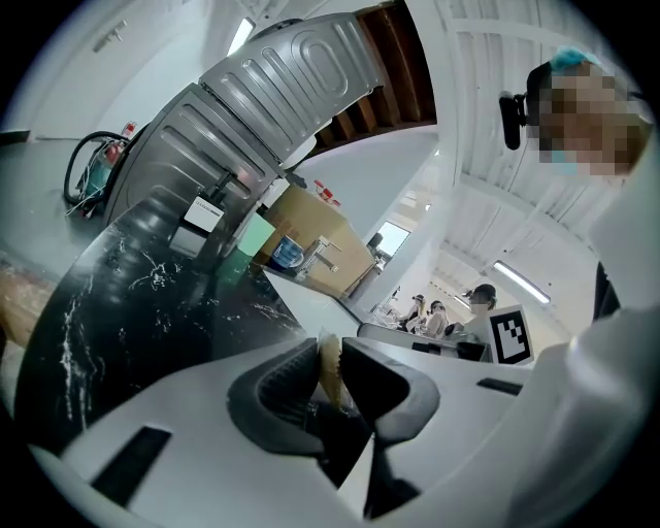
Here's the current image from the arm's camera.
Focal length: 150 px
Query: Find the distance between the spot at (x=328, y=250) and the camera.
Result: Its depth is about 67 cm.
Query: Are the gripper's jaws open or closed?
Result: Nearly closed, on something thin
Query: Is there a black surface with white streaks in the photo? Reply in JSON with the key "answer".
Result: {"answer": "yes"}
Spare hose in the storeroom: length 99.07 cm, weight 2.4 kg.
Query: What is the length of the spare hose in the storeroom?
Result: 99.07 cm
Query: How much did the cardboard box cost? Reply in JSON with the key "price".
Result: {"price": "can't tell from the photo"}
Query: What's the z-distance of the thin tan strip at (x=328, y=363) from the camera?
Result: It's 9 cm away.
